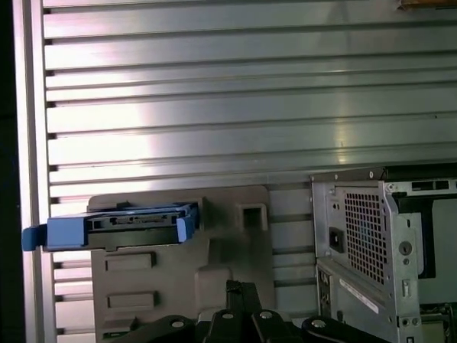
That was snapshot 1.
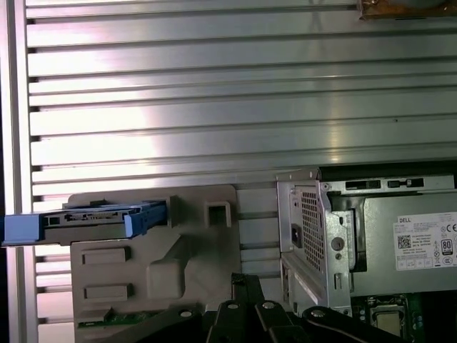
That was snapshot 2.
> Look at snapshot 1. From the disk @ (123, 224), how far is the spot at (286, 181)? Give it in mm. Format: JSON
{"estimate_mm": 221}
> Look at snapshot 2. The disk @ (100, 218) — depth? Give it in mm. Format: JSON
{"estimate_mm": 217}
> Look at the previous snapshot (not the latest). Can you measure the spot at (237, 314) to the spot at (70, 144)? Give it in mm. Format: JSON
{"estimate_mm": 337}
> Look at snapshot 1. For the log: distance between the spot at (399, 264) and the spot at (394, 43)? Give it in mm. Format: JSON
{"estimate_mm": 312}
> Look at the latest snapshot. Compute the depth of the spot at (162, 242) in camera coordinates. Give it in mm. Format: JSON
{"estimate_mm": 363}
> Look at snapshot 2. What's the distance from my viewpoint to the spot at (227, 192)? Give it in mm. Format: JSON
{"estimate_mm": 370}
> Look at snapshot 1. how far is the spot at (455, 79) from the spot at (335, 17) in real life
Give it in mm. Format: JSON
{"estimate_mm": 175}
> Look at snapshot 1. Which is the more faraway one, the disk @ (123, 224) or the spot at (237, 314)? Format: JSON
{"estimate": "disk @ (123, 224)"}
